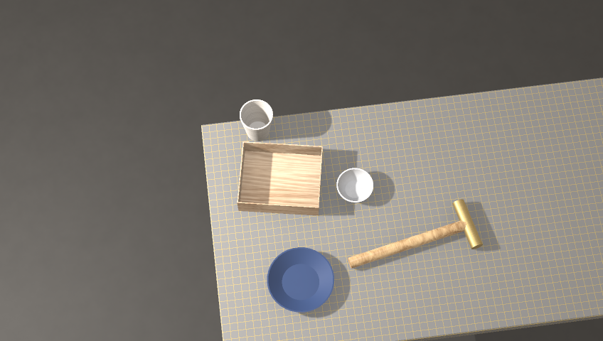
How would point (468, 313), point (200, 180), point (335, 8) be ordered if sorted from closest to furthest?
point (468, 313)
point (200, 180)
point (335, 8)

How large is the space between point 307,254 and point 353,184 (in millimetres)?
197

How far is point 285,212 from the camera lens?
2287mm

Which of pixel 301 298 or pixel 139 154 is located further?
pixel 139 154

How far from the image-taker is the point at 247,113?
7.627 feet

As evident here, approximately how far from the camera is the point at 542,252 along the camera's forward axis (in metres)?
2.26

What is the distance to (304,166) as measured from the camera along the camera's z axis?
2.33 metres

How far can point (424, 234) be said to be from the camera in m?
2.25

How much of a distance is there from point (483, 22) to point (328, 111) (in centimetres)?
98.3

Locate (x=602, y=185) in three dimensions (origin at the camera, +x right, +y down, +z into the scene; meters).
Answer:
(0.674, 0.033, 2.315)

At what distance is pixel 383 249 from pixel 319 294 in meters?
0.17

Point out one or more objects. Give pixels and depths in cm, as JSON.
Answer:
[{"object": "hammer", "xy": [424, 238], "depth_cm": 224.3}, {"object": "cup", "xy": [257, 119], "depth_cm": 236.7}]

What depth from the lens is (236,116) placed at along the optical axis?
3.06 meters

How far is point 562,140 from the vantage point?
7.729 feet

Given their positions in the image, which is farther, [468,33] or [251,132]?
[468,33]

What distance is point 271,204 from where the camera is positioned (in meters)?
2.25

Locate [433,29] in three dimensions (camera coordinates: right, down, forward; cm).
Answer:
(40.3, -43.2, 316.4)

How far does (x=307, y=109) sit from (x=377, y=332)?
3.380ft
